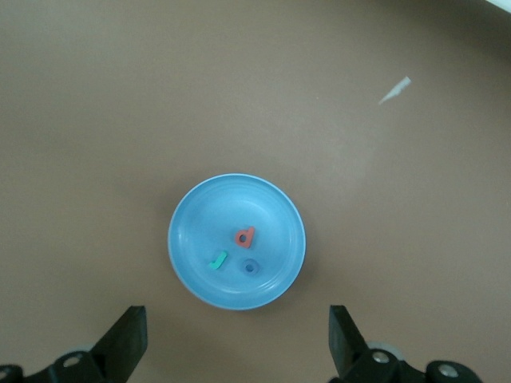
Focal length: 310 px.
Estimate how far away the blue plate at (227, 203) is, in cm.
44.6
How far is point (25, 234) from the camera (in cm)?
49.3
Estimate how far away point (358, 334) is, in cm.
12.0
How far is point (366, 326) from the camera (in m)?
0.46
